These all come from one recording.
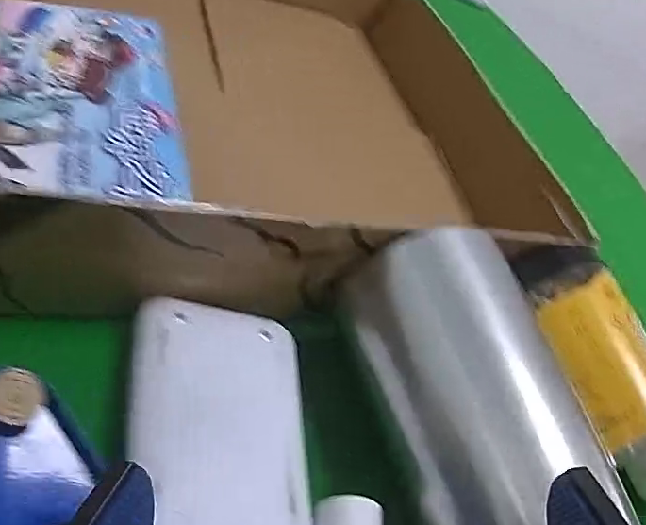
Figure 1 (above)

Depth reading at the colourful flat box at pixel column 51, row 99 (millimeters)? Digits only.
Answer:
248
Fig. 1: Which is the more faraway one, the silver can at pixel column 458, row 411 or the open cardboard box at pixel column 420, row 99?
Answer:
open cardboard box
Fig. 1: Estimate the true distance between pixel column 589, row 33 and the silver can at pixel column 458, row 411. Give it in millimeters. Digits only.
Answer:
1404
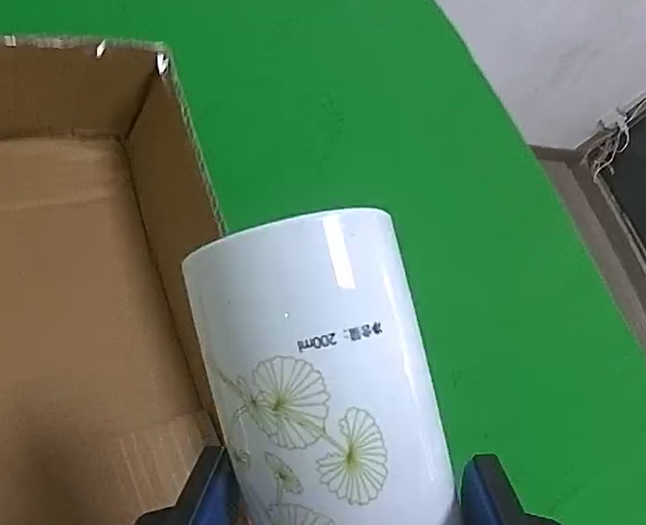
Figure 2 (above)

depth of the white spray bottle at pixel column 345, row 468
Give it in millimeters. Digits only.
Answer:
106
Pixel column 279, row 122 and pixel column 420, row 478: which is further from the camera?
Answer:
pixel column 279, row 122
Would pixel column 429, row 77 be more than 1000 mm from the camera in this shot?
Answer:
no
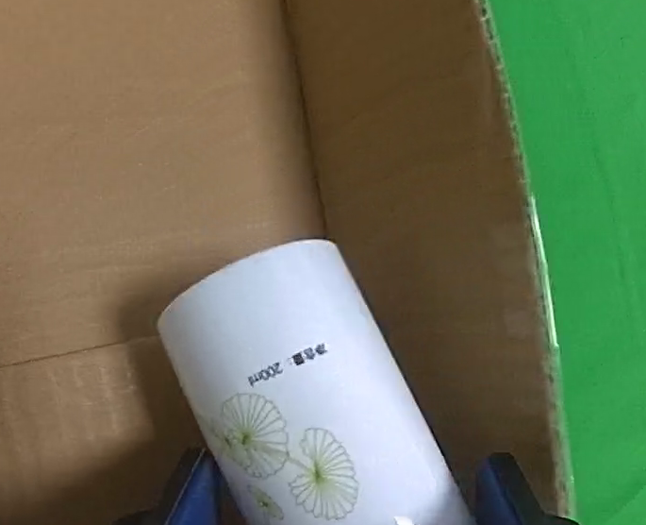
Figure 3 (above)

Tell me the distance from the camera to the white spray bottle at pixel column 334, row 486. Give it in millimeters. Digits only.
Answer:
106
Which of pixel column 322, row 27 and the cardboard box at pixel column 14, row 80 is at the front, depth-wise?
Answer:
cardboard box at pixel column 14, row 80
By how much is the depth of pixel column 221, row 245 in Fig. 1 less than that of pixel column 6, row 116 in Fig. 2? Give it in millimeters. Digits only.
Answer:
45
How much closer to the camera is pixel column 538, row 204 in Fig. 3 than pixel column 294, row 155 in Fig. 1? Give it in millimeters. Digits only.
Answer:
110
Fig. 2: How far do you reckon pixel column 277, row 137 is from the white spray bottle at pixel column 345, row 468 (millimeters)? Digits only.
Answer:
341
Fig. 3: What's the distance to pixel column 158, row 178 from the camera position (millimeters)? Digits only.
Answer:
154
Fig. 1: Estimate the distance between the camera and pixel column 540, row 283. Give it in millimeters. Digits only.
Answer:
299
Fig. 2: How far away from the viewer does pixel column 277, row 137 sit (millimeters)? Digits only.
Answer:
419
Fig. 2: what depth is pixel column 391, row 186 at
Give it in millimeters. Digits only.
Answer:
456
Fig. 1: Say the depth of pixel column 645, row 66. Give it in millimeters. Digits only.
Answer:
1423
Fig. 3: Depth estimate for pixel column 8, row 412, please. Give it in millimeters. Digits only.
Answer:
125
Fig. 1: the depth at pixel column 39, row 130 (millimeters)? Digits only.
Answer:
233
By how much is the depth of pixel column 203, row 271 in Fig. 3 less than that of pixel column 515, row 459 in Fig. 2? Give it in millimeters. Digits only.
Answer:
222
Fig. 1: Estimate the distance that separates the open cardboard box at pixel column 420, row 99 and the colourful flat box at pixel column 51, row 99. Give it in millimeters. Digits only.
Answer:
322
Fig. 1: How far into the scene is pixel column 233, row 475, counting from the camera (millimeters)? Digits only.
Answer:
193
